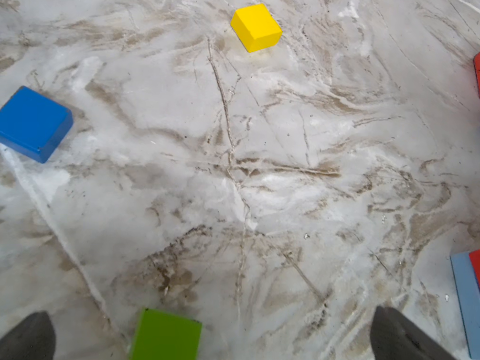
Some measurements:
Which side border of the image, right or left, has less space between it and the green block at <165, 347>?
left

Would the green block at <165, 347> lead if the yellow cube at <254, 24> and the green block at <165, 347> got reeled in toward the camera together?
yes

Someone told to hand over the left one of the green block at <165, 347> and the yellow cube at <254, 24>, as seen in this photo, gives the green block at <165, 347>. Was that wrong?
no

Using a heat-style depth colormap where near is light and far is dark, would the yellow cube at <254, 24> or the green block at <165, 347> be the darker patch? Answer the yellow cube at <254, 24> or the green block at <165, 347>.
the yellow cube

A scan reads the image's pixels row by row starting from the bottom. Which does it reach first, the green block at <165, 347> or the yellow cube at <254, 24>?
the green block

